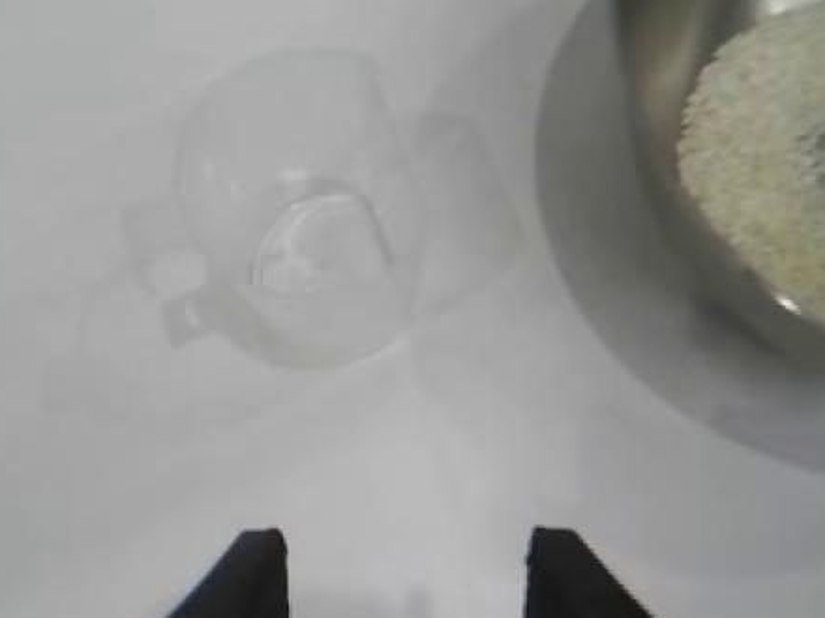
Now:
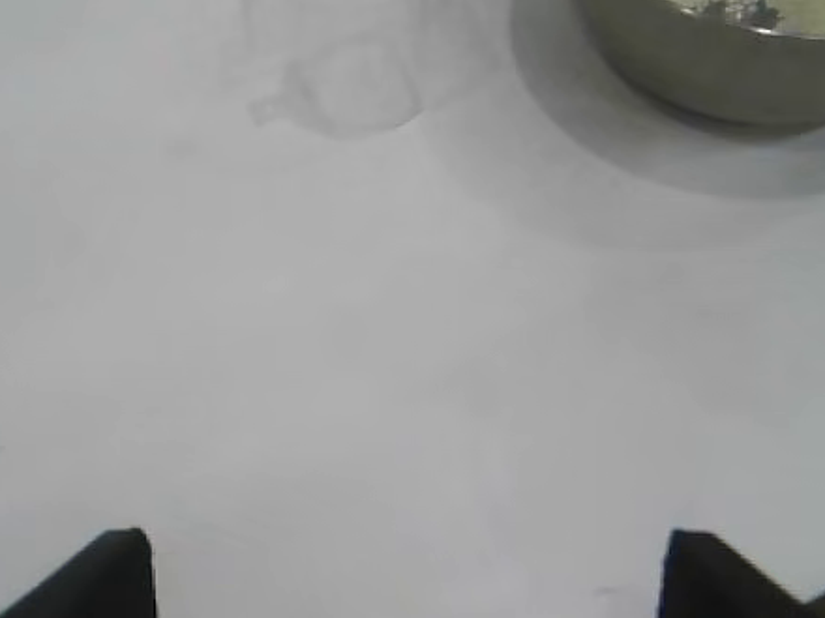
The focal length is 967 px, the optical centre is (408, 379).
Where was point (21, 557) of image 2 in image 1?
out of view
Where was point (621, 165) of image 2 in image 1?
[700, 420]
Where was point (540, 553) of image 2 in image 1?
out of view
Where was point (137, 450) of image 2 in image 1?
out of view
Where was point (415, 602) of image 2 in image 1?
out of view
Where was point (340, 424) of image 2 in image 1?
out of view
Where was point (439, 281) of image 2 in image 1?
out of view
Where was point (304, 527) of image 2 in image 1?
out of view
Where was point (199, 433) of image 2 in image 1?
out of view
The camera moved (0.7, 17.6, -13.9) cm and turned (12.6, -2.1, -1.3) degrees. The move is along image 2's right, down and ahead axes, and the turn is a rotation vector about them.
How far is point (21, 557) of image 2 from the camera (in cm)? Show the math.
Same point in image 1: out of view, so can't triangulate
Depth: about 35.6 cm
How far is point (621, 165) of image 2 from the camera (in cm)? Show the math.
Same point in image 1: (700, 420)
Lens distortion: small
With the camera's turn undone = (700, 420) rotated by (-12.6, 2.1, 1.3) degrees = (747, 648)
Parallax in y = 648 - 165 = 483 px
Pixels from centre = 648 - 379 = 269 px
Depth = (focal length * move down - pixels from centre * move ahead) / parallax = (967 * 17.6 - 269 * (-13.9)) / 483 = (17019.2 - (-3739.1)) / 483 = 20758.3 / 483 = 43.0 cm
